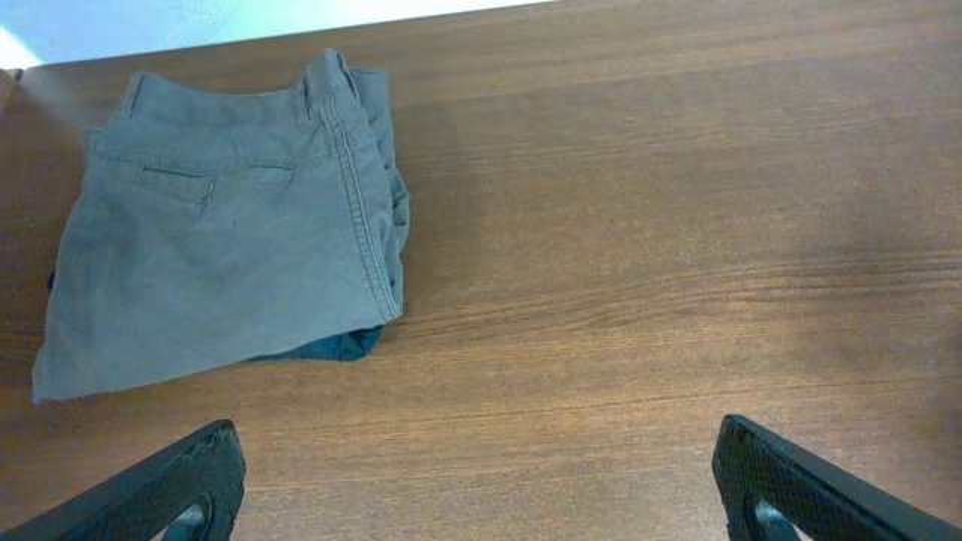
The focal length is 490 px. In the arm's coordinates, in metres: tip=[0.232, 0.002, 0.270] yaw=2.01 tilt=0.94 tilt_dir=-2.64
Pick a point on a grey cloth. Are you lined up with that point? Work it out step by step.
Grey cloth: pixel (235, 233)
Going straight down, the gripper lands at: (513, 503)
Offset right in the picture ≈ -0.195 m
Offset up in the picture ≈ 0.172 m
Picture right, in the arm's axes = (cos(yaw), sin(yaw)) = (cos(2.01), sin(2.01)) = (-0.425, 0.905)
Picture up, in the arm's axes = (-sin(yaw), cos(yaw)) = (-0.905, -0.425)
Move = offset right × picture right + offset up × picture up = -0.195 × (-0.425, 0.905) + 0.172 × (-0.905, -0.425) = (-0.073, -0.250) m
Target = tip + move = (0.232, 0.002) + (-0.073, -0.250) = (0.159, -0.248) m
Length of the move = √((-0.073)² + (-0.250)²) = 0.260 m
Lined up (within 0.02 m)? 0.260 ≥ 0.02, so no
